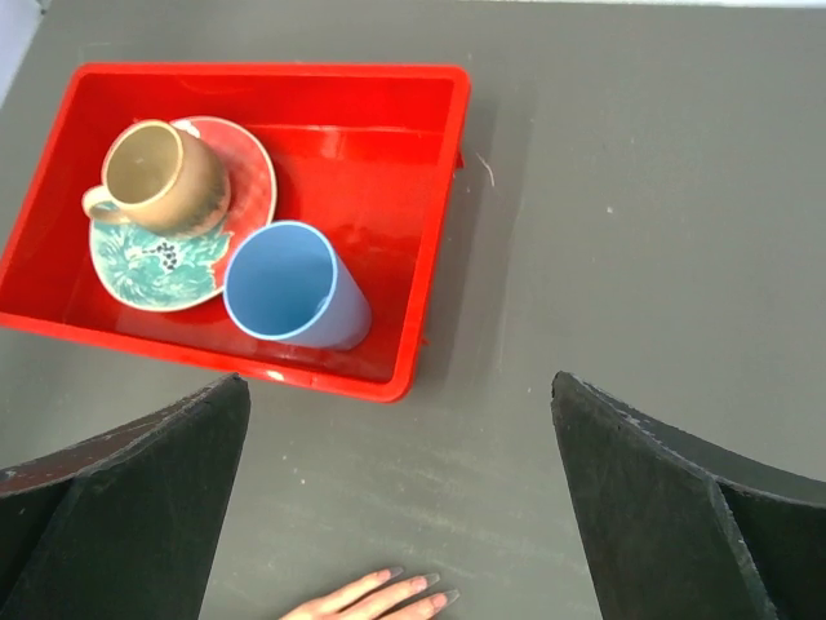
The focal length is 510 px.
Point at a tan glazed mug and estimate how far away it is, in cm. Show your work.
Location: (182, 168)
Edges: (143, 226), (189, 135)
Span in the image = √((189 − 143)² + (226 − 135)²) = 102 px
Real span ≈ 9.2 cm
Depth = focal length × real span ÷ span in the image = 510 × 9.2 ÷ 102 = 46.0 cm
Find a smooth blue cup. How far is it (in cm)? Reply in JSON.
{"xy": [291, 291], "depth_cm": 43.2}
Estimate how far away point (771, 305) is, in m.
0.402
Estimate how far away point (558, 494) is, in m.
0.403
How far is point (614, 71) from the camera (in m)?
0.483
